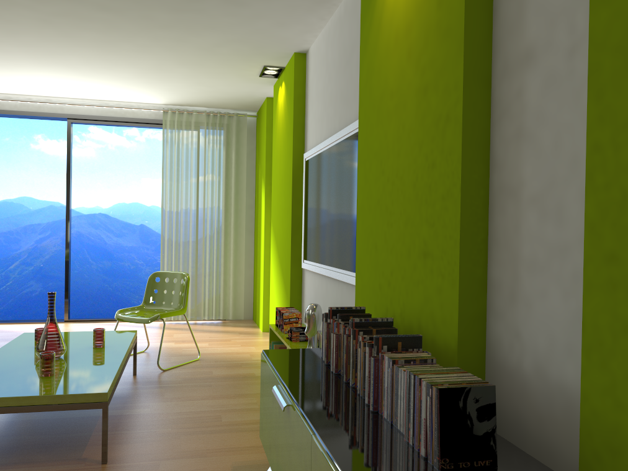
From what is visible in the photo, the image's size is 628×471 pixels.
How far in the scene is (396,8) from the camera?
2.36 meters

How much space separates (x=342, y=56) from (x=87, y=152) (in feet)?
33.6

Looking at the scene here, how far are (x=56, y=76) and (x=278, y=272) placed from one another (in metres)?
2.96

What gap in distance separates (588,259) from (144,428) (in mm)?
2694

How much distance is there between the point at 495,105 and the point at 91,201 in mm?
11960

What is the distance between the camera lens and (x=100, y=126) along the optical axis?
40.6ft

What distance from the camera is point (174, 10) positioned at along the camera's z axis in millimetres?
3763

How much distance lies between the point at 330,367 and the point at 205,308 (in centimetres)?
475

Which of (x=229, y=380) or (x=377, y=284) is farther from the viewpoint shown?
(x=229, y=380)

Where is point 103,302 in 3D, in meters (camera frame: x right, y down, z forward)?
(-4.76, 1.52, 12.46)

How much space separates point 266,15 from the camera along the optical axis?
3.82 meters

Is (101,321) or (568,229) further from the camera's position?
(101,321)

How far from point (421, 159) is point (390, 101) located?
1.47ft

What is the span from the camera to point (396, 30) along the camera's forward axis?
236cm

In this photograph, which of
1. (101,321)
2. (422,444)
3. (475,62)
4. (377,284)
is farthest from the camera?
(101,321)

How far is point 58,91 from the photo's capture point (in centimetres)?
608

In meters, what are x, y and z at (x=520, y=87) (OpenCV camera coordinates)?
(0.62, -0.44, 1.64)

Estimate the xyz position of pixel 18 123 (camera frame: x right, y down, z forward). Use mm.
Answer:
(-6293, -2395, 11727)

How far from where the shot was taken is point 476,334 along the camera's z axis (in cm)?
180

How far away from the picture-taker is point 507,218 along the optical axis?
1699 mm

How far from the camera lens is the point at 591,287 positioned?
121 centimetres

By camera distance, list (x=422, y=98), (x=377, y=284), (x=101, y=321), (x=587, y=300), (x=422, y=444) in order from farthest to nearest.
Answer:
(x=101, y=321) > (x=377, y=284) > (x=422, y=98) > (x=422, y=444) > (x=587, y=300)
